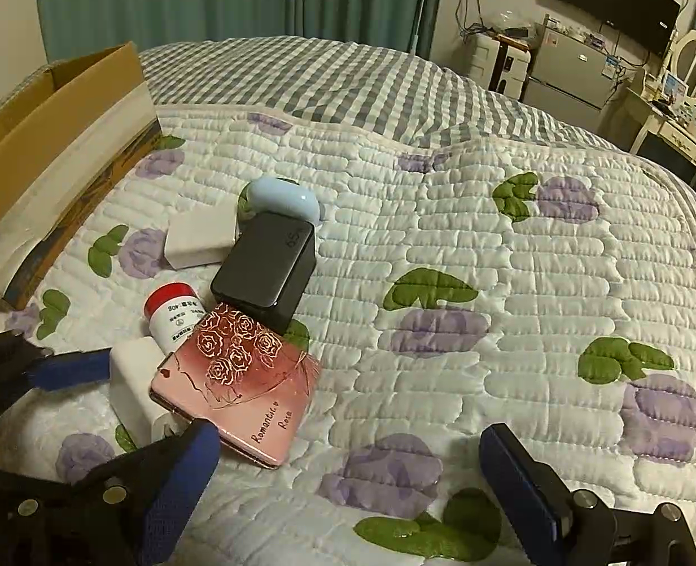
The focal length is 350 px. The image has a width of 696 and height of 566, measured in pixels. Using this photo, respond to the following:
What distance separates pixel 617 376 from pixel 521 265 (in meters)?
0.09

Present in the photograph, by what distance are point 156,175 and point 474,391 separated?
0.29m

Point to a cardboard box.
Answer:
(35, 134)

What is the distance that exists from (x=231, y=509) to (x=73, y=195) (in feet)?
0.83

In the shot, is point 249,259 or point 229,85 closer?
point 249,259

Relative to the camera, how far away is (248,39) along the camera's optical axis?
1.524ft

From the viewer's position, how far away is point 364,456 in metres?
0.12

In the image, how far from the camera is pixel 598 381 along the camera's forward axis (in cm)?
10.7

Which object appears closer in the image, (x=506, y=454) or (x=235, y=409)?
(x=506, y=454)

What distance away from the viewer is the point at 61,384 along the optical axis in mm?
135

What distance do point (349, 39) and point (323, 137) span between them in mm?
2083

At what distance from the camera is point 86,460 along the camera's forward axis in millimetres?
131

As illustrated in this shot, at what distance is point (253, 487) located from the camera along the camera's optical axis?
4.78 inches

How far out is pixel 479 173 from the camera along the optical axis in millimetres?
224

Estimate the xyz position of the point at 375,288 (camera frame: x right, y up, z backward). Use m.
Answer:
(0.016, -0.003, -0.205)

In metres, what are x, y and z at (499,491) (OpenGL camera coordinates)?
(0.045, -0.060, -0.082)

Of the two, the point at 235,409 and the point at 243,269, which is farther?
the point at 243,269

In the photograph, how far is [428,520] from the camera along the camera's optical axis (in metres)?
0.09
